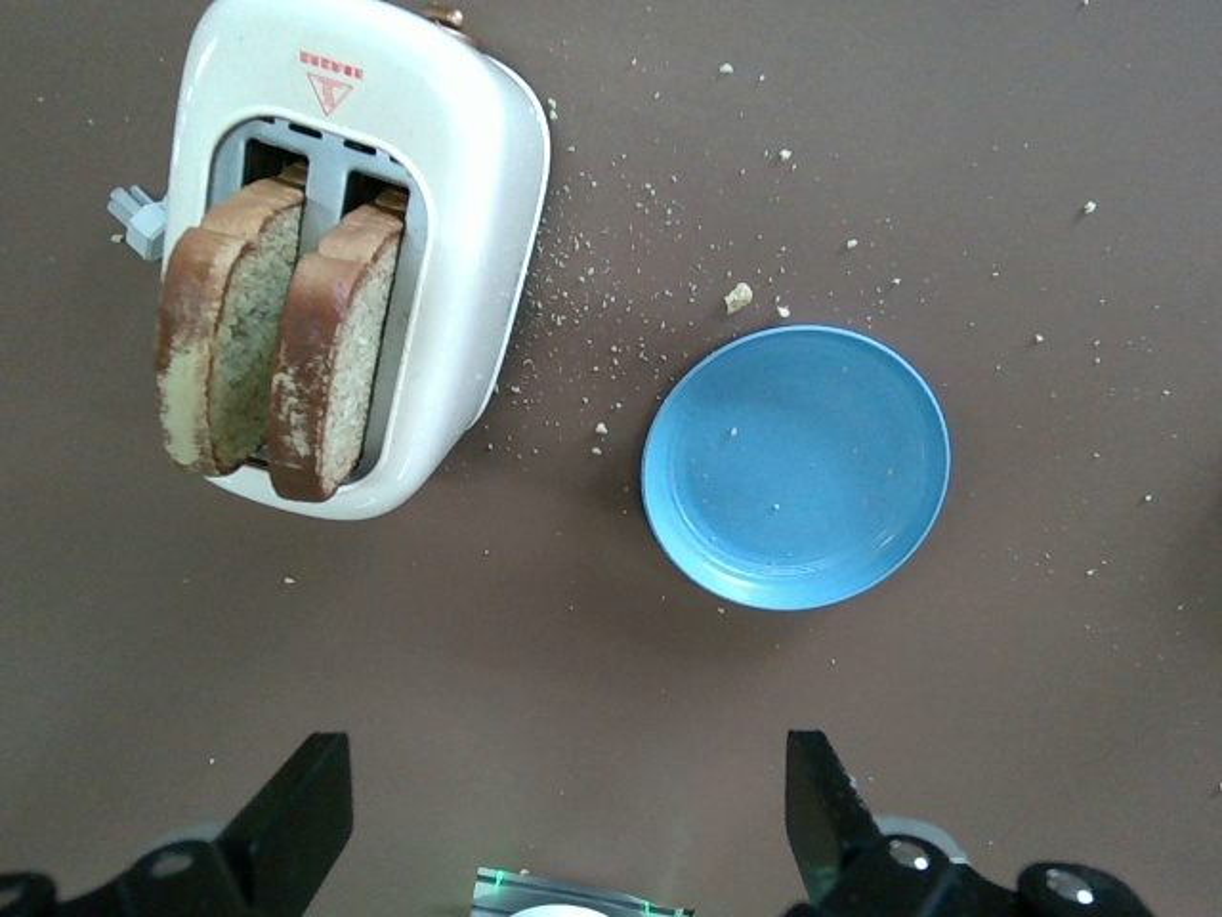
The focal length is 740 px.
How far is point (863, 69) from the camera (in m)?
0.413
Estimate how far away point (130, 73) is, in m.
0.422
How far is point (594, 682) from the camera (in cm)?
57.0
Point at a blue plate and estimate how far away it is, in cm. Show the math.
Pixel: (795, 463)
Edges: (644, 469), (948, 469)
Apparent span = 948 - 644 = 304 px
Real span ≈ 19.4 cm
Distance from the camera = focal length * real span / apparent span = 740 * 19.4 / 304 = 47.2 cm
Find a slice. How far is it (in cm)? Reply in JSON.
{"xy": [333, 319], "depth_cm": 24.1}
